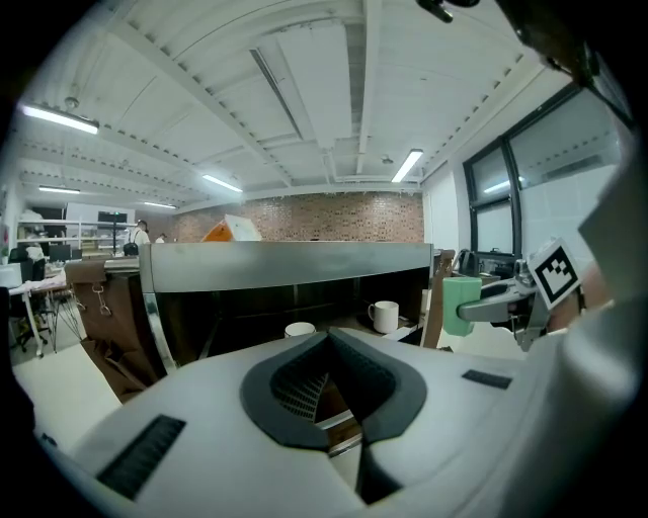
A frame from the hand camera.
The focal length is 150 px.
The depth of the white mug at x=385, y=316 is 0.47 metres.
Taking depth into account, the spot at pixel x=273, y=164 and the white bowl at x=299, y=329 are 3.37 metres apart.
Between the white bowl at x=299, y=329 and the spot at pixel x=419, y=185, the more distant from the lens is the spot at pixel x=419, y=185.
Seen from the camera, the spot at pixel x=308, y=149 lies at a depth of 2.49 metres.
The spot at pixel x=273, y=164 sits 2.80 metres from the camera.
